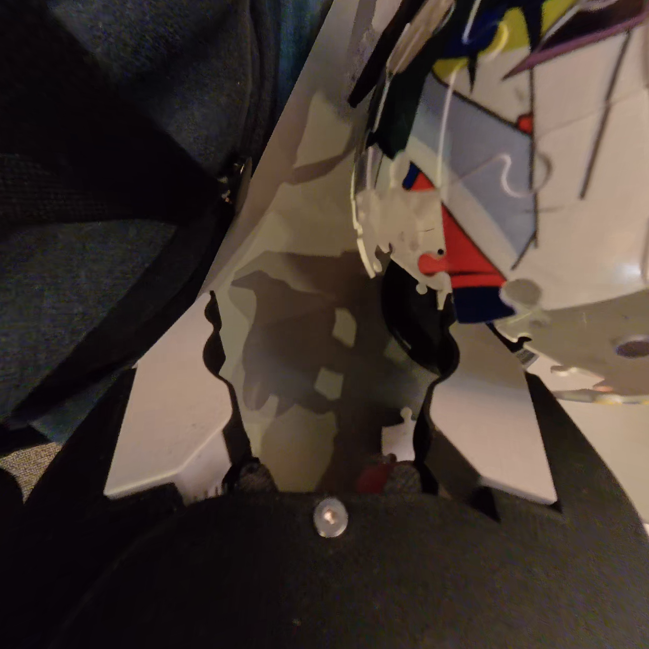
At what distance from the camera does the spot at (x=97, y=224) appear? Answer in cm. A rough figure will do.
Approximately 11 cm.
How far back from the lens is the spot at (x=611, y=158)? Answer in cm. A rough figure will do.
4 cm or so.
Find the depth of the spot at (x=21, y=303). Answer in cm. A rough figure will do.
10 cm.
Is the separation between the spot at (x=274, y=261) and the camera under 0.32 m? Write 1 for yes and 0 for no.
1
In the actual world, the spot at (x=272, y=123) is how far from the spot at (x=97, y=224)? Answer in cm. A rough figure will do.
15 cm
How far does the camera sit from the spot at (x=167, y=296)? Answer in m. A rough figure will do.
Somewhere near 0.16 m.
